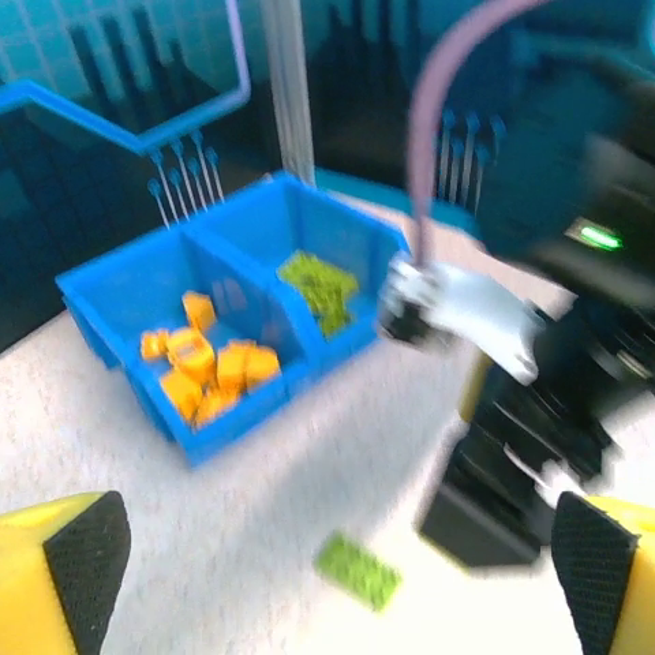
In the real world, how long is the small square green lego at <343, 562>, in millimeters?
That's around 64 mm.

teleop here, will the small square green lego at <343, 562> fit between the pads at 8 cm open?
yes

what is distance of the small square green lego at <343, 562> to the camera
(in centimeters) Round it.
That's 42 cm.

